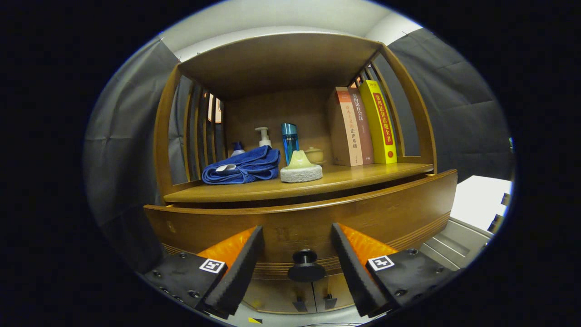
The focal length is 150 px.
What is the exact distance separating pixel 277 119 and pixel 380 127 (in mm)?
413

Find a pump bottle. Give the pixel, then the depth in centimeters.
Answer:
(263, 136), 57.3 centimeters

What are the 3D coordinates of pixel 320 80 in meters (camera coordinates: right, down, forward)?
(0.106, -0.428, 0.510)

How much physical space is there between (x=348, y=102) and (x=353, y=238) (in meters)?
0.445

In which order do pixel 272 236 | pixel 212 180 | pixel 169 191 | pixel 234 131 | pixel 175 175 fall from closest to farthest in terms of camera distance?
pixel 272 236 → pixel 169 191 → pixel 212 180 → pixel 234 131 → pixel 175 175

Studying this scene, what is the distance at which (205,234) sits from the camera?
0.159 m

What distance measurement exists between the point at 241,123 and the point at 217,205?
0.486m

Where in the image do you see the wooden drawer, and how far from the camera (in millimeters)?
[363, 218], 158 millimeters

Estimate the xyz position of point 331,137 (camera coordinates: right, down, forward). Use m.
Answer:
(0.149, -0.152, 0.588)

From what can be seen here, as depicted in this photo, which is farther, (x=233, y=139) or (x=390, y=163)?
(x=233, y=139)

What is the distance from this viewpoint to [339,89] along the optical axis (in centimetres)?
40.4

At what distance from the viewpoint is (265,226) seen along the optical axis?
0.511 ft

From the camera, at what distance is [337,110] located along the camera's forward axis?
0.441m

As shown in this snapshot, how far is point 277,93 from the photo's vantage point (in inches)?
23.11

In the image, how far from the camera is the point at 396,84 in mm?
872

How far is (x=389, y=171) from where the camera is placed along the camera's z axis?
238mm

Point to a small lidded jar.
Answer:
(313, 155)

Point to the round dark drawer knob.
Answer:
(305, 265)

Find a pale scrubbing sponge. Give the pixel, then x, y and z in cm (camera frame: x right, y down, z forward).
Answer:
[300,169], at (1.0, 0.0, 26.7)

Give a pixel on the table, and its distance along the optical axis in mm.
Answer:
(354, 177), 244 mm

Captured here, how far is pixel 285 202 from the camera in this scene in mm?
225

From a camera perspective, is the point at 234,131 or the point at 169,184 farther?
the point at 234,131

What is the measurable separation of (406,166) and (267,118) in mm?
554
